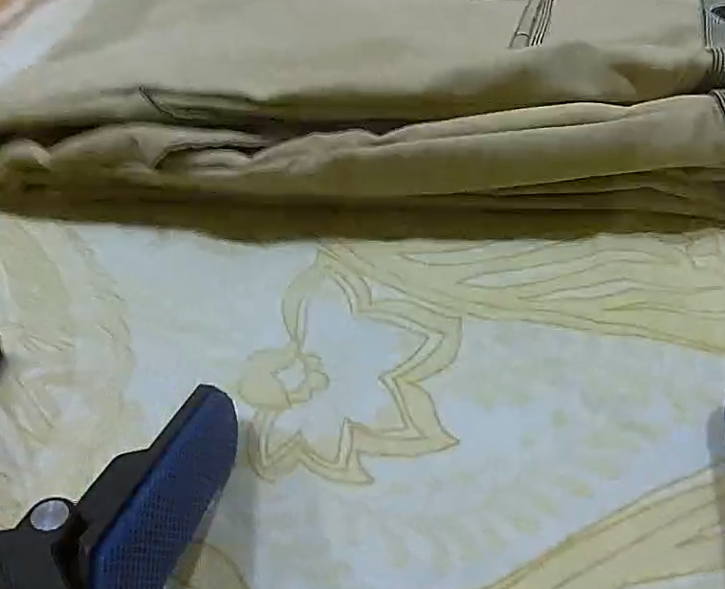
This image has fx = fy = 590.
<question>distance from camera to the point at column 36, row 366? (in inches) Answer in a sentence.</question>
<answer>Along the camera's viewing axis, the point at column 36, row 366 is 5.7 in out.</answer>
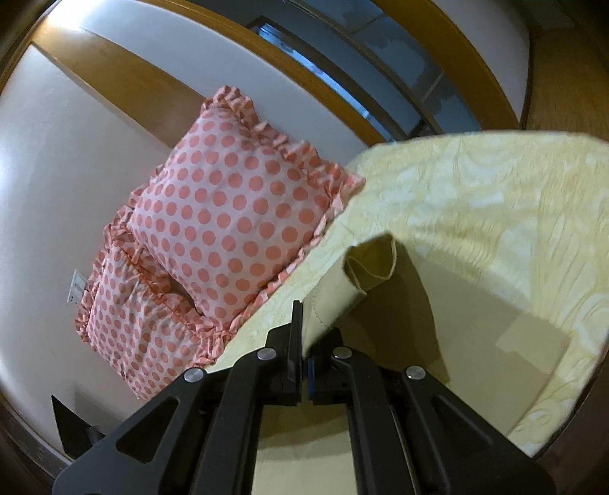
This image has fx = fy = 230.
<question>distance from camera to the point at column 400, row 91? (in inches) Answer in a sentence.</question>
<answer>Along the camera's viewing axis, the point at column 400, row 91 is 36.2 in out.</answer>
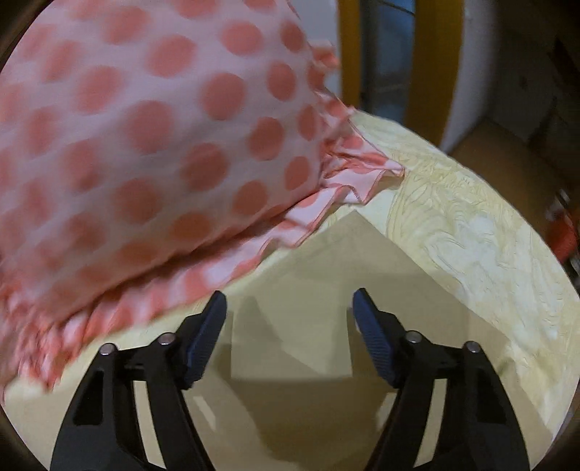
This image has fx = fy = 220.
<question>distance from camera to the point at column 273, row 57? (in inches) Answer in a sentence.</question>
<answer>Along the camera's viewing axis, the point at column 273, row 57 is 3.8 in out.</answer>
